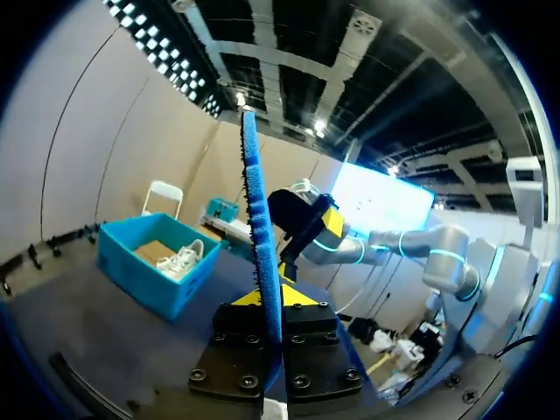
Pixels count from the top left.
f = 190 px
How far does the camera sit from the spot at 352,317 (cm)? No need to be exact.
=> Somewhere near 212 centimetres.
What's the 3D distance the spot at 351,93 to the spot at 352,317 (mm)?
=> Straight line: 5052 millimetres.
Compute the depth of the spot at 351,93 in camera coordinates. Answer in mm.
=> I'd say 3874 millimetres.
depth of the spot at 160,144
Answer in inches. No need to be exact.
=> 75 inches from the camera.
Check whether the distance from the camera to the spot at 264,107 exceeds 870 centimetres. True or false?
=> False.
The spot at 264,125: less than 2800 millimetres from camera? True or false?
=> False.
